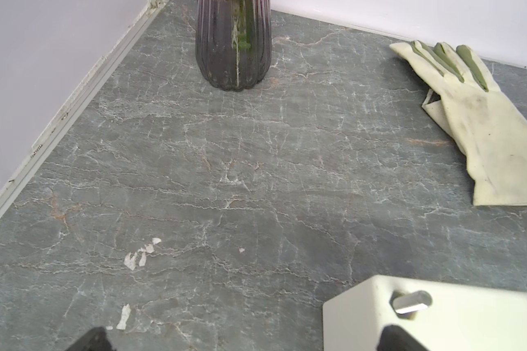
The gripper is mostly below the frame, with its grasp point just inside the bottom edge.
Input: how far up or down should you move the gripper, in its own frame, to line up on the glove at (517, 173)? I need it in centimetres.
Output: Shift 4.1 cm down.
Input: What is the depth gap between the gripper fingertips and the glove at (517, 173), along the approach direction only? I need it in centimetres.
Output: That'd be 22.8 cm.
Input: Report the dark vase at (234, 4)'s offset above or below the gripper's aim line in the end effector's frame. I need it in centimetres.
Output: It's 12.0 cm up in the gripper's frame.
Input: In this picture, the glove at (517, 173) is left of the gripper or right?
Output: Looks like right.
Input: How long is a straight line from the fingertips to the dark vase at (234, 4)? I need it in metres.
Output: The gap is 0.318 m.
